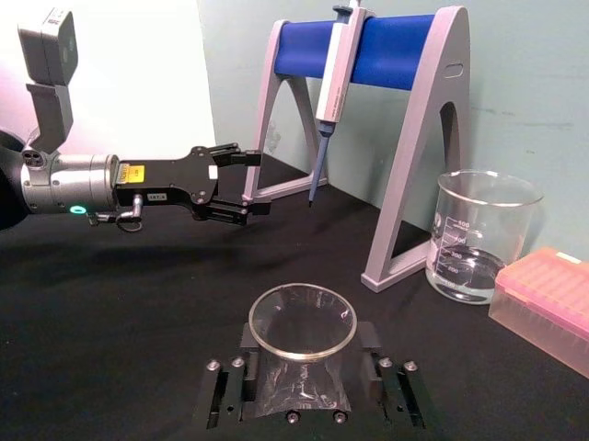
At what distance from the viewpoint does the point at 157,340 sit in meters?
0.34

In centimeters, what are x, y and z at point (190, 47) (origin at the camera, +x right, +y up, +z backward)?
(-27.8, 47.7, -98.9)

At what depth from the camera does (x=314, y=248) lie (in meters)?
0.47

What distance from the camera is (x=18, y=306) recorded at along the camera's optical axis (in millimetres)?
381

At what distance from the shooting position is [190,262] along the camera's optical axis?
17.65 inches

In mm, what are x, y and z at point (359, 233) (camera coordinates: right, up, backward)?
(94, -18, -506)

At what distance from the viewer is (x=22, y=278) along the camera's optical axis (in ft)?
1.39

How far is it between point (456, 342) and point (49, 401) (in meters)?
0.34

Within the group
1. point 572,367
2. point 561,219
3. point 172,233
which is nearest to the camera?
point 572,367

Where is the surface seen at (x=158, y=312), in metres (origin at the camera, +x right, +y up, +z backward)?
(-0.136, -0.094, -0.369)

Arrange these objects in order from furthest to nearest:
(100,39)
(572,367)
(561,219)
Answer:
(100,39)
(561,219)
(572,367)

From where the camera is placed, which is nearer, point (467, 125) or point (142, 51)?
point (467, 125)

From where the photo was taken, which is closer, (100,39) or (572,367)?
(572,367)

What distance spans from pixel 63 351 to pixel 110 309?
0.193 ft

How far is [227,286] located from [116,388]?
0.488 ft

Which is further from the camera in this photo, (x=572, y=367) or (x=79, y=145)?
(x=79, y=145)

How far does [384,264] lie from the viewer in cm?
38.2

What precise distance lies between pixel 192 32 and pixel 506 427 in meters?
1.06

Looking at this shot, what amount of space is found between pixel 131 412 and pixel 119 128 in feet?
2.96

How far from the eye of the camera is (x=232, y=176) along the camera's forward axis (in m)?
0.72

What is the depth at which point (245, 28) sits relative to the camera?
2.568 feet

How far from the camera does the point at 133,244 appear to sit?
1.606ft

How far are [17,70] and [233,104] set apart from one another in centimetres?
50.4
